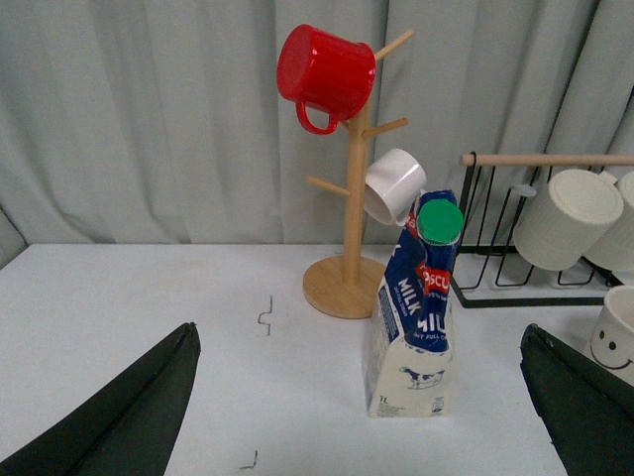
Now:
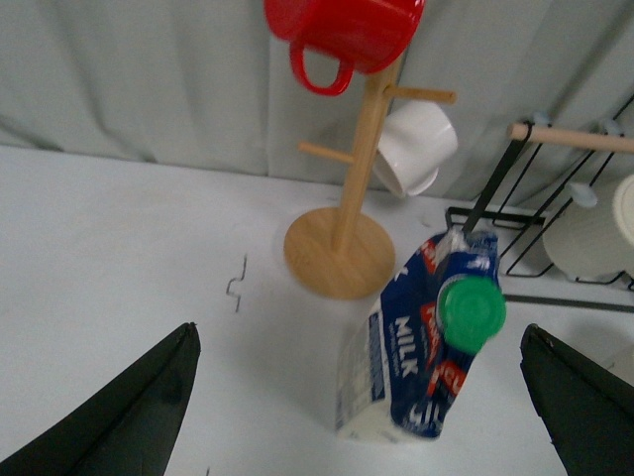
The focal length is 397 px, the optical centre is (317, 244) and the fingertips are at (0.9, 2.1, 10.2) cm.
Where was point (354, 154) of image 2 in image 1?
[349, 188]
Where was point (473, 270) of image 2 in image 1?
[435, 196]
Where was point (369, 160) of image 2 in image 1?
[360, 190]
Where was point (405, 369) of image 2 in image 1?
[411, 309]
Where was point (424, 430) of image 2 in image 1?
[432, 339]
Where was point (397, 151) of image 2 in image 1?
[383, 184]
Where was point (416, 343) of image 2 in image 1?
[416, 291]
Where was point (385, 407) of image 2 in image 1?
[400, 339]
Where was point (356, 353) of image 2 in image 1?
[373, 329]
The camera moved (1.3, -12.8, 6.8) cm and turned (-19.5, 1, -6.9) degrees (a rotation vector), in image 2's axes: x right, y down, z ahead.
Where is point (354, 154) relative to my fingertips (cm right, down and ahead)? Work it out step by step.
Same point in image 1: (349, 188)
Lens distortion: small
Corrected for the turn = (349, 188) rotated by (19.5, -1, 6.9) degrees = (361, 42)
Shift in y = 42 - 154 = -112 px
Pixels from centre = 42 - 244 = -202 px
Depth = (focal length * move down - pixels from centre * move ahead) / shift = (397 * (-12.8) - (-202) * 6.8) / (-112) = (-5081.6 - (-1373.6)) / (-112) = -3708 / (-112) = 33.1 cm
Right of the camera = (x - centre x) * depth / focal length = (354 - 317) * 33.1 / 397 = 3.1 cm
Down from the camera = (y - centre y) * depth / focal length = (154 - 244) * 33.1 / 397 = -7.5 cm
From the fingertips = (right, down, depth) - fingertips = (3.1, -7.5, 33.1) - (0.9, 2.1, 10.2) = (2.2, -9.6, 22.9) cm
Would the fingertips close on that exact spot? no
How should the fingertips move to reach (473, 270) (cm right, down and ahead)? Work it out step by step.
Same point in image 1: (435, 196)
Lens distortion: small
Corrected for the turn = (435, 196) rotated by (19.5, -1, 6.9) degrees = (453, 65)
Shift in y = 65 - 270 = -205 px
Pixels from centre = 65 - 244 = -179 px
Depth = (focal length * move down - pixels from centre * move ahead) / shift = (397 * (-12.8) - (-179) * 6.8) / (-205) = (-5081.6 - (-1217.2)) / (-205) = -3864.4 / (-205) = 18.9 cm
Right of the camera = (x - centre x) * depth / focal length = (473 - 317) * 18.9 / 397 = 7.4 cm
Down from the camera = (y - centre y) * depth / focal length = (270 - 244) * 18.9 / 397 = 1.2 cm
From the fingertips = (right, down, depth) - fingertips = (7.4, 1.2, 18.9) - (0.9, 2.1, 10.2) = (6.5, -0.9, 8.7) cm
Would the fingertips close on that exact spot? no
